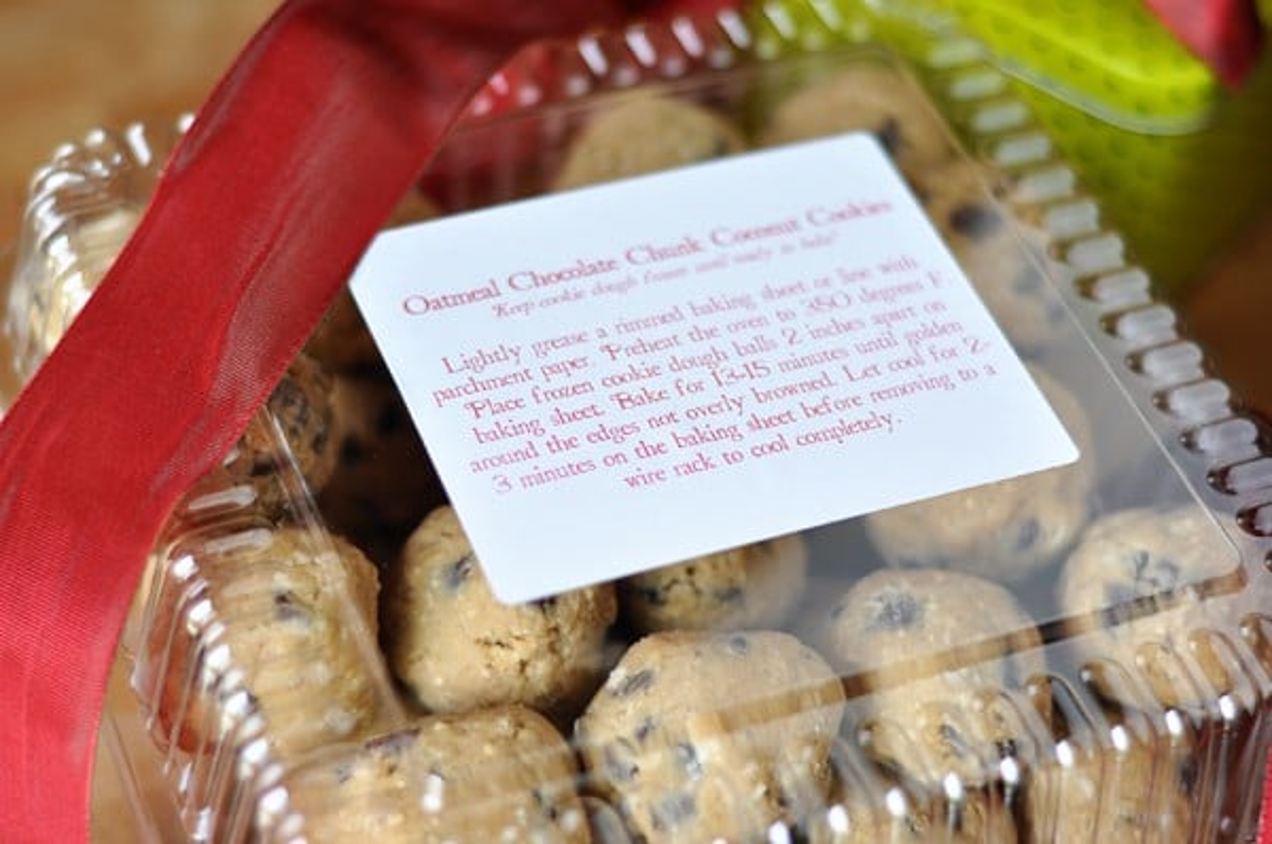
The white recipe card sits 20.7 inches from the camera.
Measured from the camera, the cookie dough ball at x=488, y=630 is 19.3 inches away.
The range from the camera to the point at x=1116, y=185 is 24.5 inches.
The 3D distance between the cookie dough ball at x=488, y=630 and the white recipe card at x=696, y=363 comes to 2.6 inches.
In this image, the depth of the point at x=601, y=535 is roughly 19.6 inches.
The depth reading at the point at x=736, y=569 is 19.8 inches.
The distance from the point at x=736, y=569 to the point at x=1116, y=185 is 6.5 inches.
